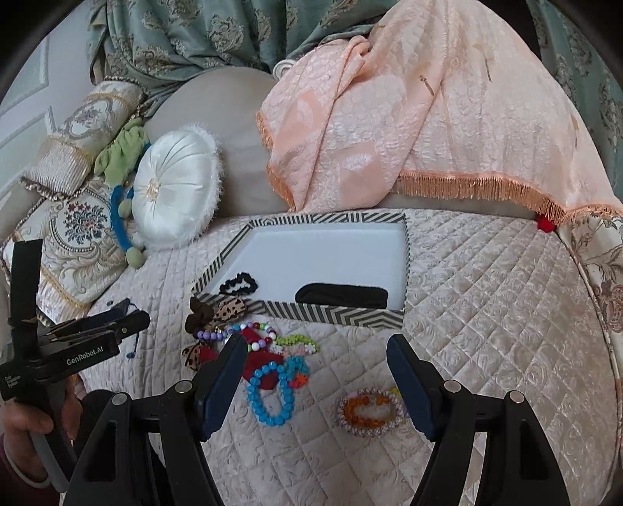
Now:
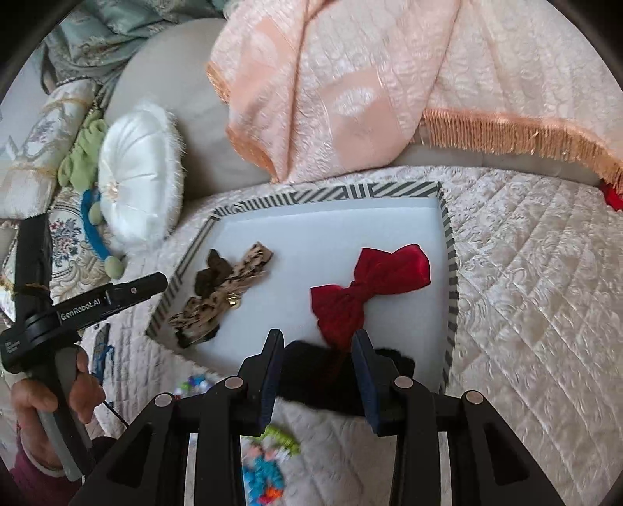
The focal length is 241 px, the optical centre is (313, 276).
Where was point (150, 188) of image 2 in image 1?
[193, 196]
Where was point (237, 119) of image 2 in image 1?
[276, 160]
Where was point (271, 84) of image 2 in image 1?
[306, 140]
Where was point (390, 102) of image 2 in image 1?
[380, 165]
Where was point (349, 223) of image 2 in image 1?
[347, 236]
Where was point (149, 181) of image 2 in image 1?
[194, 189]
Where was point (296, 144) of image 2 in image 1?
[313, 186]
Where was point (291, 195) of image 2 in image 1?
[311, 216]
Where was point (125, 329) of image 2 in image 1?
[153, 299]
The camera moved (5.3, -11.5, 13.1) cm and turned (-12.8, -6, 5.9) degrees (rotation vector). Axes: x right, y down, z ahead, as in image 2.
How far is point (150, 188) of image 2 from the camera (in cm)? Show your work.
In image 1: (193, 196)
Lens distortion: too large to triangulate
Depth ≈ 38.3 cm
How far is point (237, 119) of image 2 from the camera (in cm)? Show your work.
In image 1: (276, 160)
Lens distortion: too large to triangulate
Depth ≈ 31.0 cm
